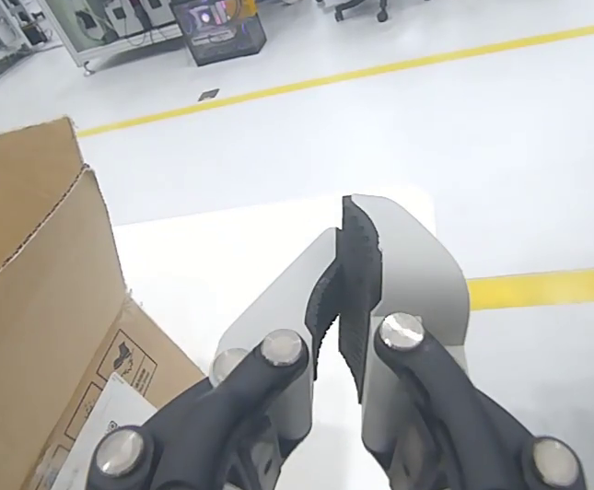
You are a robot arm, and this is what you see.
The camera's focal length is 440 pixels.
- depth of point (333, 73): 93.4 inches
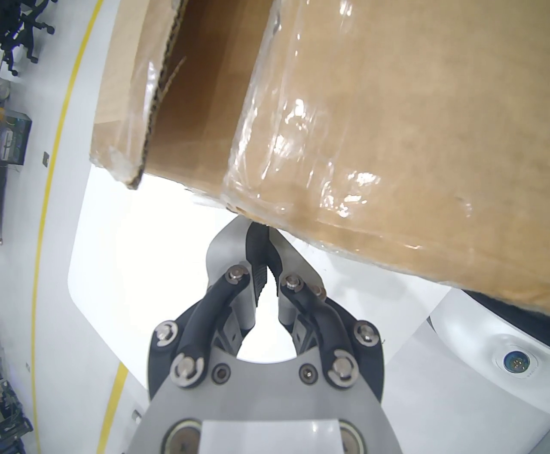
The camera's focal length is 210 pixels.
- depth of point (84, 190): 55.3 inches
